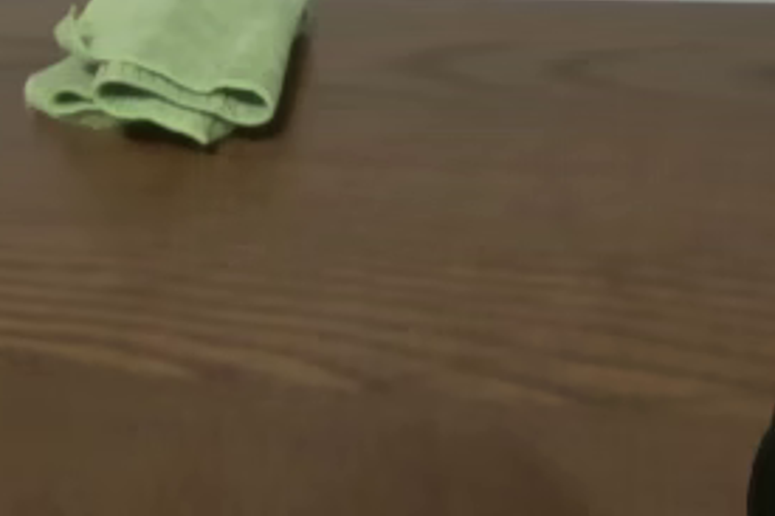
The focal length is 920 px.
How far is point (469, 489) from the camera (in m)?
0.29
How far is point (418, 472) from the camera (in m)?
0.29
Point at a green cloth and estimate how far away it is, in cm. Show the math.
Location: (178, 49)
Opposite edges: (56, 38), (282, 72)
Apparent size = √((282 - 56)² + (72 - 38)²) = 229 px
True size ≈ 12.6 cm
Distance from the camera = focal length · true size / apparent size = 920 · 12.6 / 229 = 50.6 cm
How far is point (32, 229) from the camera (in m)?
0.42
